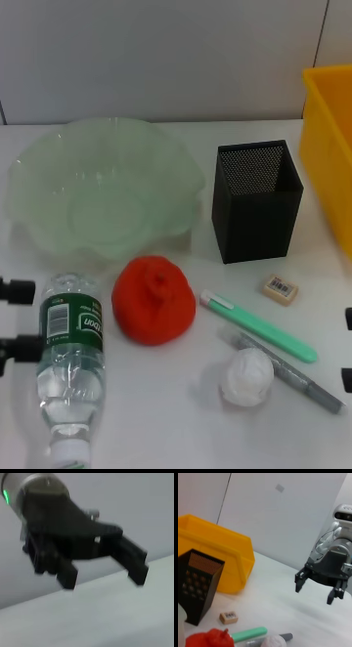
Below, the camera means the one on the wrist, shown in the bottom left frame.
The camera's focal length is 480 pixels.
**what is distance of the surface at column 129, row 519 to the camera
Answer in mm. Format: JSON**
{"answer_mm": 893}

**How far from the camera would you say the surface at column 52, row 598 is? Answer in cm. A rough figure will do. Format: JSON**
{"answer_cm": 87}

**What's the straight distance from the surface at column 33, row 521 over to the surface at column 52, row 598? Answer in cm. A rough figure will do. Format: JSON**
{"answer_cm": 45}

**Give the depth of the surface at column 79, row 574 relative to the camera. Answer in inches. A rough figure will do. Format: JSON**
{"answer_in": 36}

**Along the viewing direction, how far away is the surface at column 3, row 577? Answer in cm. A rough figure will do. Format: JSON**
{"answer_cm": 88}

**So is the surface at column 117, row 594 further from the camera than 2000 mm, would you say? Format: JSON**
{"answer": false}

